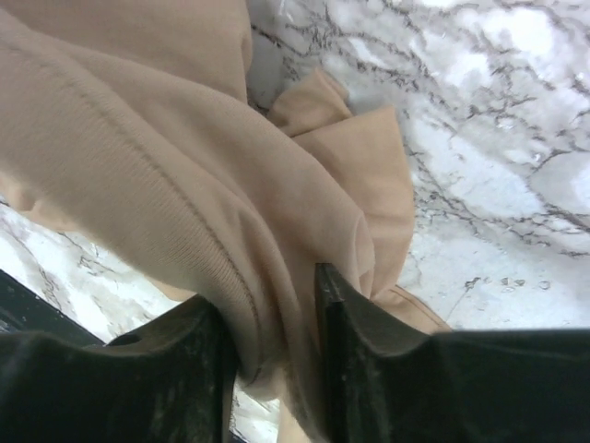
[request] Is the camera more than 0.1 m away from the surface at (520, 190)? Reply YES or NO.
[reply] YES
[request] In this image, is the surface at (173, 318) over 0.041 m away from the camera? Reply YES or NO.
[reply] YES
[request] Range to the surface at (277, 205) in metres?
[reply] Maybe 0.137 m.
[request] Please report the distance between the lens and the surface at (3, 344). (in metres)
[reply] I'd say 0.034 m.
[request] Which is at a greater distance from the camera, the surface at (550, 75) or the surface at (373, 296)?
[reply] The surface at (373, 296) is the more distant one.
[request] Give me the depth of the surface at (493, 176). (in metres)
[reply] 0.174 m, roughly.
